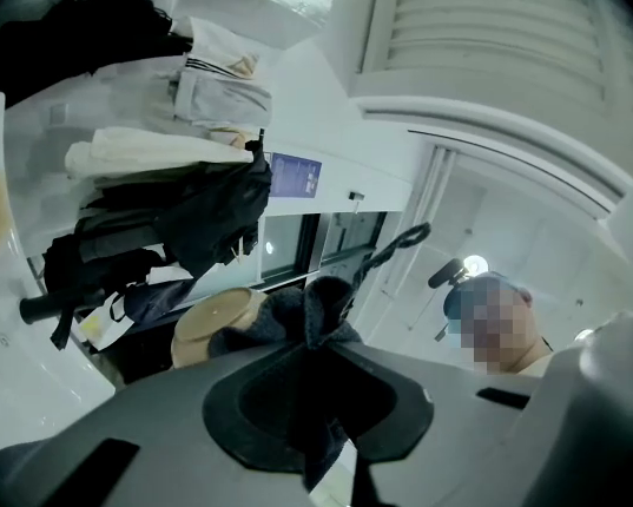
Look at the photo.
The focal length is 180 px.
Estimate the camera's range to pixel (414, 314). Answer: In this image, the depth of pixel (414, 314) is roughly 3.81 metres.
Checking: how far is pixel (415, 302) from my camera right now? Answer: The photo places pixel (415, 302) at a depth of 3.77 metres.
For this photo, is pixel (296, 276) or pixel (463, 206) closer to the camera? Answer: Pixel (296, 276) and pixel (463, 206) differ in depth, and the closer of them is pixel (296, 276).
